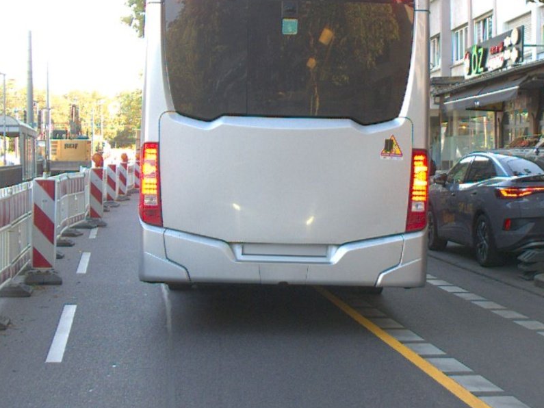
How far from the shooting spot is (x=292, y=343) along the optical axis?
30.5 ft

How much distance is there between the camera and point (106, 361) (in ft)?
27.7

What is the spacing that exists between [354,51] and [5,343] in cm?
368

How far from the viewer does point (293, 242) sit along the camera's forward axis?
30.3ft

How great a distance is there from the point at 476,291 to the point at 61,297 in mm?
4775

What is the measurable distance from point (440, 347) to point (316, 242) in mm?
1310

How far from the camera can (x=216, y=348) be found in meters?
8.93

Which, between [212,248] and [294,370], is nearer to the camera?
[294,370]

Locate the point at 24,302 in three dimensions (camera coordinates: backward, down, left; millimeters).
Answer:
(-11438, 965, 2531)

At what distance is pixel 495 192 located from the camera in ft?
50.2

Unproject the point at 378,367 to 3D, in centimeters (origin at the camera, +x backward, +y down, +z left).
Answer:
(-831, 117, -80)

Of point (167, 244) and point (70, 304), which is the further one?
point (70, 304)

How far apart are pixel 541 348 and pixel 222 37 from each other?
11.8 feet

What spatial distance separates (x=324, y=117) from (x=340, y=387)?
97.3 inches

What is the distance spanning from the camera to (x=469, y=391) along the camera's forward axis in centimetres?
750

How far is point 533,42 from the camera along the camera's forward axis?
3329 cm

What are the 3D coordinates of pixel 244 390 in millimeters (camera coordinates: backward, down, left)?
(-7428, 1185, 181)

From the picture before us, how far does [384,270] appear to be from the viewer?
30.3 ft

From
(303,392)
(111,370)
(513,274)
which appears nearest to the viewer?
(303,392)

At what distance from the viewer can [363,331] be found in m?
10.0

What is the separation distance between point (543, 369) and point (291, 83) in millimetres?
2977

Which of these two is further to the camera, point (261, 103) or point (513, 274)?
point (513, 274)

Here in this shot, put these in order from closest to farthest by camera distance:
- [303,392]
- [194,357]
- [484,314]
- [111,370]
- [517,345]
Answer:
[303,392], [111,370], [194,357], [517,345], [484,314]
